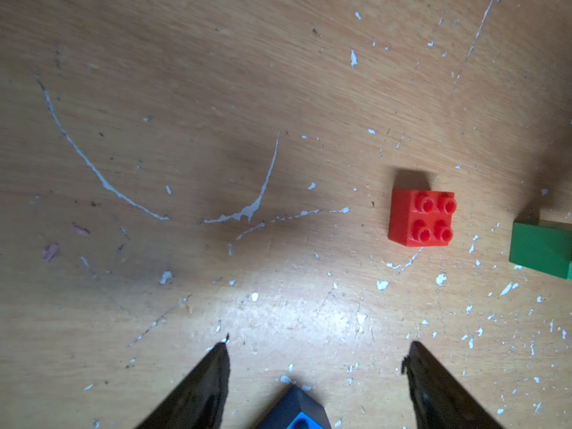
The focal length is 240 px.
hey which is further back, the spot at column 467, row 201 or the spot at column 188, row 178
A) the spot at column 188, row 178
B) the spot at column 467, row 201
B
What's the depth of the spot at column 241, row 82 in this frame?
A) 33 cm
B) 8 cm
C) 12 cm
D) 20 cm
C
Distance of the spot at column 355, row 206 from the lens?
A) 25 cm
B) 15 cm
B
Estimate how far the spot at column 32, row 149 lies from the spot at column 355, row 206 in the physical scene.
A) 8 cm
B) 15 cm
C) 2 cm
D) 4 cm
B
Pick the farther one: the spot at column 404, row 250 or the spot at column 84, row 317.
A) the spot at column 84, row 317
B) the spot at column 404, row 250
B
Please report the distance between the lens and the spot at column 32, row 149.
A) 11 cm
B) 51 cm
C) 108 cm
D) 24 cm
A
